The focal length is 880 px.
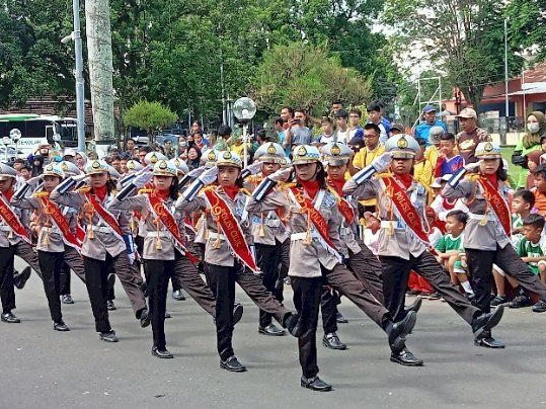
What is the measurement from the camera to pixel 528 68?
50.5 meters

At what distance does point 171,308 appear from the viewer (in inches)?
432

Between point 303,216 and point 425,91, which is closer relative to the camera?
point 303,216

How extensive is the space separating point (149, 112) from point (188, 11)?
893 centimetres

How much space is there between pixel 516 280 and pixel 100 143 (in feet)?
42.2

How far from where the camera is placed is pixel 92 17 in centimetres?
1992

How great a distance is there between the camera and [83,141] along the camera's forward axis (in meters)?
23.5

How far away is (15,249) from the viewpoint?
34.4 feet

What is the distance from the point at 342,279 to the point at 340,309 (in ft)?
10.6

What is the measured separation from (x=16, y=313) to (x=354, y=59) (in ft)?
145

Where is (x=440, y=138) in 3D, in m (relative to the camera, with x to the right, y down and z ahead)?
(2.28, -0.91, 12.01)

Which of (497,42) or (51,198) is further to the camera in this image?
(497,42)

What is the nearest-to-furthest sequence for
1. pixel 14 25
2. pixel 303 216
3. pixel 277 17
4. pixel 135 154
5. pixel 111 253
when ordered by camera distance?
pixel 303 216 < pixel 111 253 < pixel 135 154 < pixel 14 25 < pixel 277 17

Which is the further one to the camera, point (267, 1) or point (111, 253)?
point (267, 1)

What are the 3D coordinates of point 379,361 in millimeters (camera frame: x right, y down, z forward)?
(944, 1398, 7806)

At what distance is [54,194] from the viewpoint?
9191 millimetres

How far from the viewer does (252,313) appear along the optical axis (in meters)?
10.4

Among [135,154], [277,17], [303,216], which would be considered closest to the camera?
[303,216]

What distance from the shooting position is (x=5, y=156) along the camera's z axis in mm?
26880

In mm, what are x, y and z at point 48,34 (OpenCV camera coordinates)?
(-8880, -6700, 34673)

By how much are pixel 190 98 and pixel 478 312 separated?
28056 millimetres

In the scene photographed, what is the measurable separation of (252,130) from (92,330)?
2409 cm

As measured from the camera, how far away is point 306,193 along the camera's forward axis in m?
7.32
